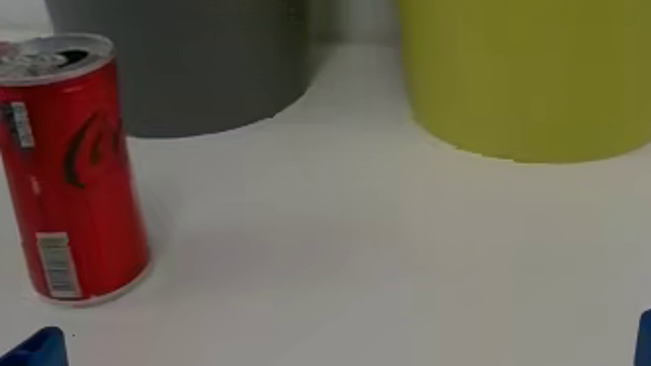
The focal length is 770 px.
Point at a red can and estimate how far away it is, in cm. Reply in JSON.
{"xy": [59, 130], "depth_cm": 28.7}
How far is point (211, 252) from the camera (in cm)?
35.8
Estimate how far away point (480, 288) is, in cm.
32.7
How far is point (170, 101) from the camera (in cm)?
46.0
